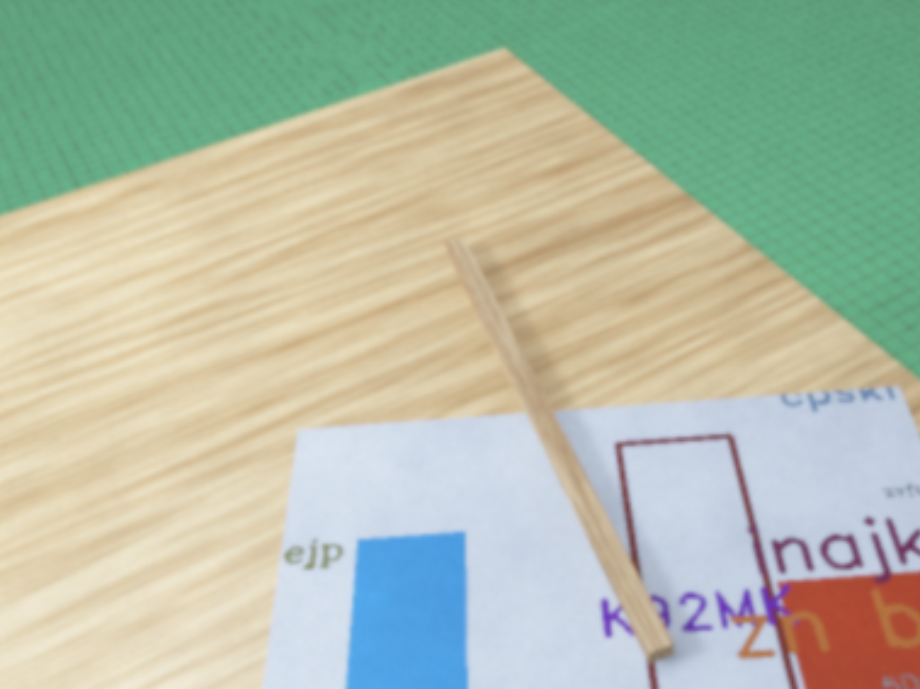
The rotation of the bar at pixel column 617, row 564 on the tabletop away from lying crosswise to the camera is 73°.
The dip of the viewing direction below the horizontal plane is 43°.
